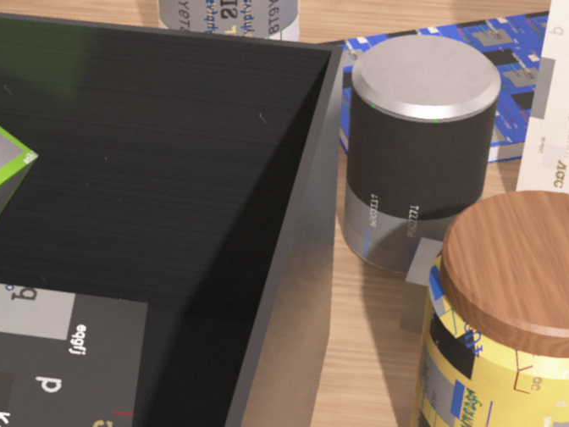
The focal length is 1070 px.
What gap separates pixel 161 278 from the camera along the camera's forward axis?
54.1 cm

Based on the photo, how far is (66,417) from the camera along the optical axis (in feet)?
1.311

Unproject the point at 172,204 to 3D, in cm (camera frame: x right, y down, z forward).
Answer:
(-5.3, -0.4, 50.8)

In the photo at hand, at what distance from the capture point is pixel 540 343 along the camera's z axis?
1.265 ft

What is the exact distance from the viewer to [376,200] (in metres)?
0.556

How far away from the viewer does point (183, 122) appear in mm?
476

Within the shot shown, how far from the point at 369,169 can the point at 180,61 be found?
13.4cm

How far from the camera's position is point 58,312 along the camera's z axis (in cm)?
43.4

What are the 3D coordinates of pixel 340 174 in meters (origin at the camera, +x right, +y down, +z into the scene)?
(0.034, -0.023, 0.651)

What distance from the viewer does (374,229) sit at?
56.8 cm

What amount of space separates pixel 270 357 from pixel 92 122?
192 mm

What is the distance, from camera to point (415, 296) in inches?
21.11

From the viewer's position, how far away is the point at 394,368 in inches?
20.97

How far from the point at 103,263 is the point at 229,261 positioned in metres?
0.067

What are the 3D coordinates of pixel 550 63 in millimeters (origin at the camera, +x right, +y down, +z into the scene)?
(137, -77, 557)
